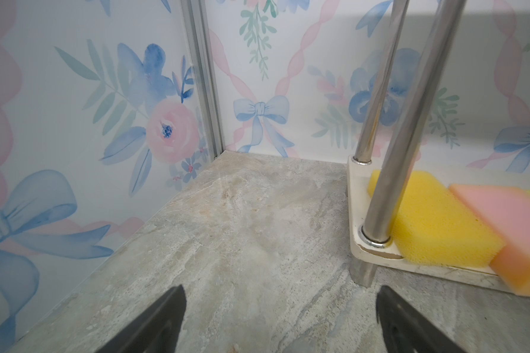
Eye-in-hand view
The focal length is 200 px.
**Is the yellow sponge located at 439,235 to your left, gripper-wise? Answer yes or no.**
No

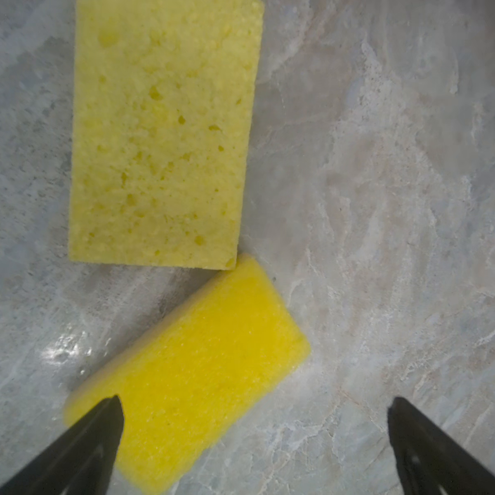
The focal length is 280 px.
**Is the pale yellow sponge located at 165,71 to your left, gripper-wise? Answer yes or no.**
Yes

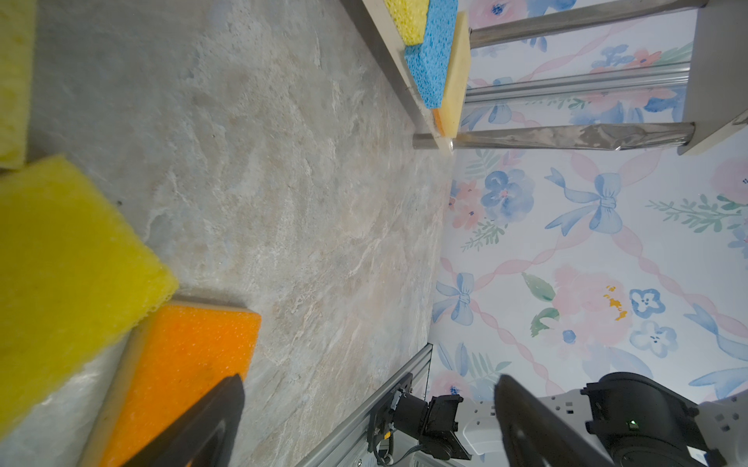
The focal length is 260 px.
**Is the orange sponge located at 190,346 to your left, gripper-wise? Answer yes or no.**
Yes

